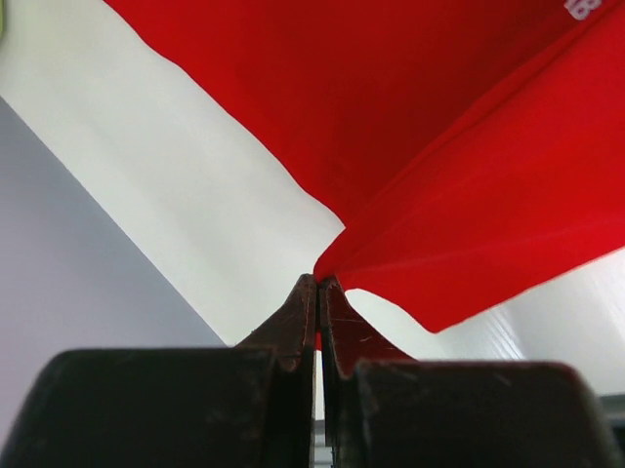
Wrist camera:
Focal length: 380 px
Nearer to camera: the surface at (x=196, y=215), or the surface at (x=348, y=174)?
Out of the surface at (x=196, y=215) and the surface at (x=348, y=174), closest to the camera is the surface at (x=348, y=174).
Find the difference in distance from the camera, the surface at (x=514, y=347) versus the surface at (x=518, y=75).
Along the optical axis, the surface at (x=514, y=347) is offset behind the surface at (x=518, y=75) by 81 mm.
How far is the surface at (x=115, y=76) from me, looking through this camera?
From where the picture was taken, the surface at (x=115, y=76) is about 238 mm away.
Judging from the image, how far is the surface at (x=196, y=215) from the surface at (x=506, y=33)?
The distance separating the surface at (x=196, y=215) and the surface at (x=506, y=33) is roughly 218 mm.
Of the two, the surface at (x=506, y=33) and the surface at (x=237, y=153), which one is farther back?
Between the surface at (x=506, y=33) and the surface at (x=237, y=153), the greater distance from the camera belongs to the surface at (x=237, y=153).
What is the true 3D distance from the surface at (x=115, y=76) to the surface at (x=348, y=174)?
Between the surface at (x=115, y=76) and the surface at (x=348, y=174), the distance is 161 mm.
